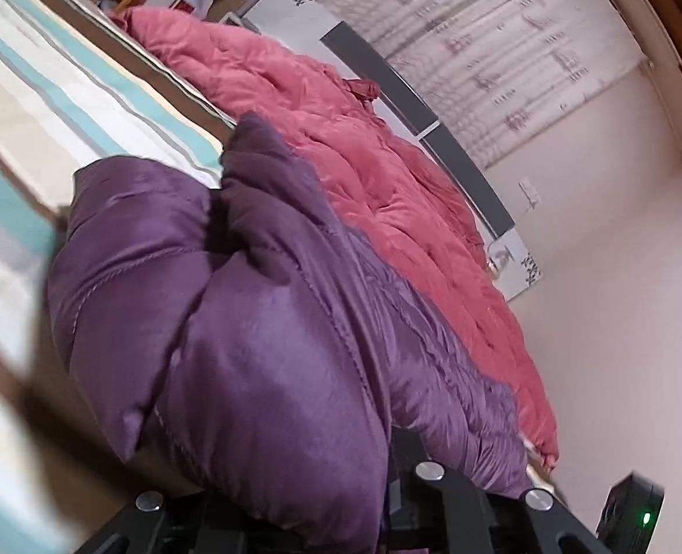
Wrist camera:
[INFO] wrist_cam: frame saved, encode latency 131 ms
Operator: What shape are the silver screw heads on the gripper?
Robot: The silver screw heads are round.
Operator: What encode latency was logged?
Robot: 131 ms
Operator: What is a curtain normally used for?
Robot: A curtain is normally used to cover a window and block light or give privacy.
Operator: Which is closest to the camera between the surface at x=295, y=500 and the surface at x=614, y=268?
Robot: the surface at x=295, y=500
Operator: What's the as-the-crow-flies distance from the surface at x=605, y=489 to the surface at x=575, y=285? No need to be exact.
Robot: approximately 151 cm
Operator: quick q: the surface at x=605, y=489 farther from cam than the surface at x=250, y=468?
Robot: yep
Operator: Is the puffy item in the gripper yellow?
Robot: No, the puffy item in the gripper is purple.
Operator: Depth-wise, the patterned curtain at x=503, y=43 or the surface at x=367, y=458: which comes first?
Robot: the surface at x=367, y=458
